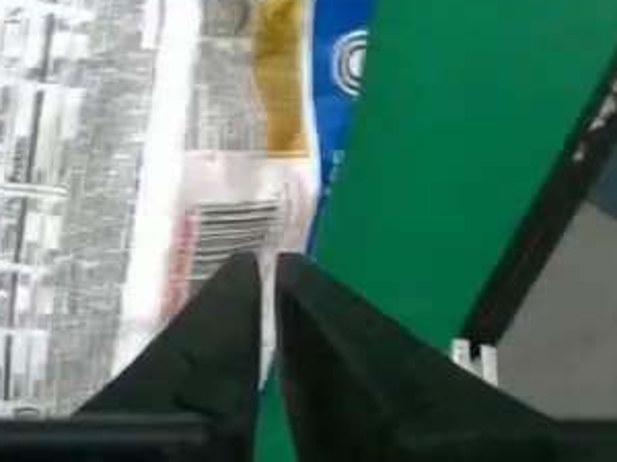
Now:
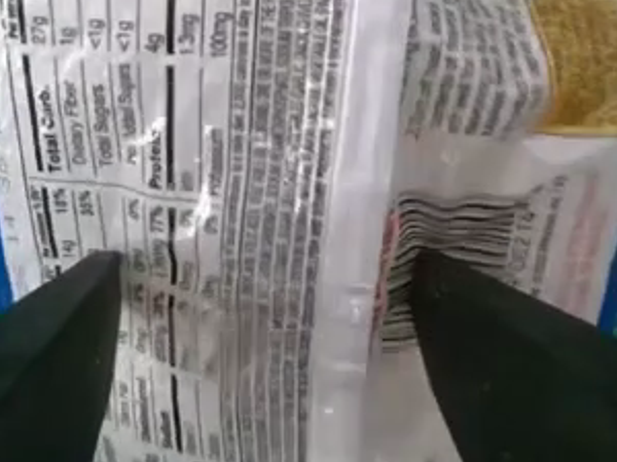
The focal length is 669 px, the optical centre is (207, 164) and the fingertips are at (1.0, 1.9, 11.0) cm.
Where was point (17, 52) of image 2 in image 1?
out of view
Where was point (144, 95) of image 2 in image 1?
[18, 110]
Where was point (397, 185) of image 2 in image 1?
[185, 182]
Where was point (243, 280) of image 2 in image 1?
[78, 250]
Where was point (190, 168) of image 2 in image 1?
[45, 166]
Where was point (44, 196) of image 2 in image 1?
out of view
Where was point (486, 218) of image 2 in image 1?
[241, 206]
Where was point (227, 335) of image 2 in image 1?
[60, 296]
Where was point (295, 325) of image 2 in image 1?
[113, 282]
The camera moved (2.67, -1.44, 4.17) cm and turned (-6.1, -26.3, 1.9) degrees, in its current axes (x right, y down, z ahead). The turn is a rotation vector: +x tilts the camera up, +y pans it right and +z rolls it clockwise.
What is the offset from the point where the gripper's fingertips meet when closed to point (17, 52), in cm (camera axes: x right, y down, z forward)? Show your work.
Match in image 1: out of view, so can't triangulate
Depth by eye ≈ 9.4 cm
Right of the camera = (x - centre x) * depth / focal length = (17 - 207) * 9.4 / 669 = -2.7 cm
Down from the camera = (y - centre y) * depth / focal length = (52 - 164) * 9.4 / 669 = -1.6 cm
Offset = (right, down, depth) - fingertips = (-2.7, -1.6, 9.4) - (1.0, 1.9, 11.0) = (-3.7, -3.5, -1.6) cm
If I closed now, would that point be between the fingertips? no
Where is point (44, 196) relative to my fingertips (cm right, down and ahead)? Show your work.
Match in image 1: out of view, so can't triangulate
Depth by eye ≈ 10.3 cm
Right of the camera = (x - centre x) * depth / focal length = (44 - 207) * 10.3 / 669 = -2.5 cm
Down from the camera = (y - centre y) * depth / focal length = (196 - 164) * 10.3 / 669 = 0.5 cm
Offset = (right, down, depth) - fingertips = (-2.5, 0.5, 10.3) - (1.0, 1.9, 11.0) = (-3.5, -1.4, -0.7) cm
If I closed now, would that point be between the fingertips? maybe
